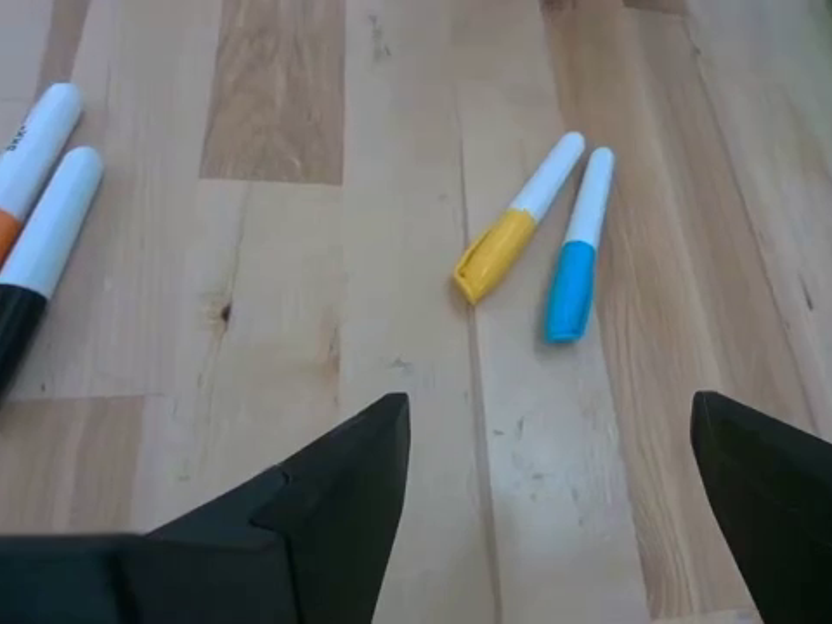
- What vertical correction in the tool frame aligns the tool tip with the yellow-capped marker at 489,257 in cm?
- up by 0.8 cm
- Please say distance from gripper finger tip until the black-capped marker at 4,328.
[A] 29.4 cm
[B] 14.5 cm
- B
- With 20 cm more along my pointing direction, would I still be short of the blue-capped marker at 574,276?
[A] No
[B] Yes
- A
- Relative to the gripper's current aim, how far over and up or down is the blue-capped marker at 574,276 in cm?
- right by 1.5 cm, up by 0.1 cm
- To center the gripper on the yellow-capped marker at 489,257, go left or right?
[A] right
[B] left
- B
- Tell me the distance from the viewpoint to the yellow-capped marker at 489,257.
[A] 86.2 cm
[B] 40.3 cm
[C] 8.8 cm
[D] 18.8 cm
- D
